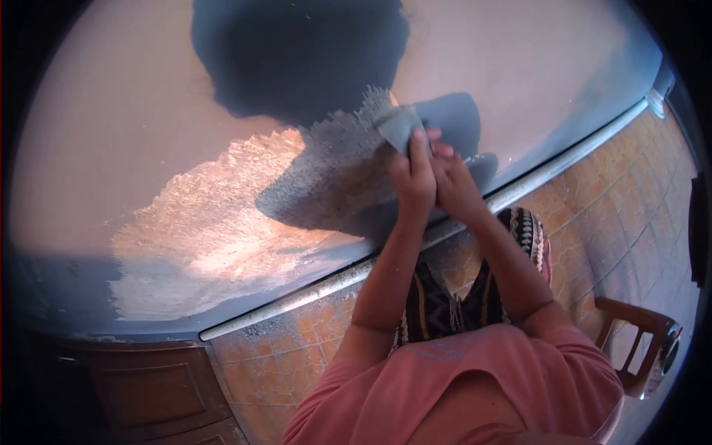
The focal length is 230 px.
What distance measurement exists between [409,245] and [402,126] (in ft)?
0.54

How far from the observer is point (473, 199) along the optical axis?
0.893 feet

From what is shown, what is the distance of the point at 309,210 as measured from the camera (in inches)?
16.09

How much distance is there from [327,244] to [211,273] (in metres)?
0.32

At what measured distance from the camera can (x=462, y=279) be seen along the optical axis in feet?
2.45

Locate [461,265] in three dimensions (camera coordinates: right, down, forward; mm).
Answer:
(372, 129, 761)

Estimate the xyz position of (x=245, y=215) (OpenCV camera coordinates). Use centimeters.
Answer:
(-18.4, -2.3, 33.9)

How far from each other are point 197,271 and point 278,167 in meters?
0.36

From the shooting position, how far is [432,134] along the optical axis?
275mm

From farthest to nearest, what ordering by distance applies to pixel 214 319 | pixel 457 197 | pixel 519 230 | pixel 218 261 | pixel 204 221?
pixel 214 319 > pixel 218 261 > pixel 519 230 > pixel 204 221 > pixel 457 197

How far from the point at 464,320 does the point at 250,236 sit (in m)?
0.49

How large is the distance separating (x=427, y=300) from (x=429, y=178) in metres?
0.40

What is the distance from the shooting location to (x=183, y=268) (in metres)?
0.39

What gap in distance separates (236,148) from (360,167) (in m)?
0.19

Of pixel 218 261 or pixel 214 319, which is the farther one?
pixel 214 319

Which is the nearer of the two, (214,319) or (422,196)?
(422,196)

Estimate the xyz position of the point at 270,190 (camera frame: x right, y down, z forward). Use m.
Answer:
(-0.129, -0.057, 0.315)

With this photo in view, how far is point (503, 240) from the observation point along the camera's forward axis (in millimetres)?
272

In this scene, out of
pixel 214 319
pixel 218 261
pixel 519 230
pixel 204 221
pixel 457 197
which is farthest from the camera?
pixel 214 319

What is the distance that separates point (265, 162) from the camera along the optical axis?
0.856 feet

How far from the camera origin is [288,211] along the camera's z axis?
1.251ft

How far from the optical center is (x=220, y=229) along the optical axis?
33.9 centimetres

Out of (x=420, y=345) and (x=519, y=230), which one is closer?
(x=420, y=345)
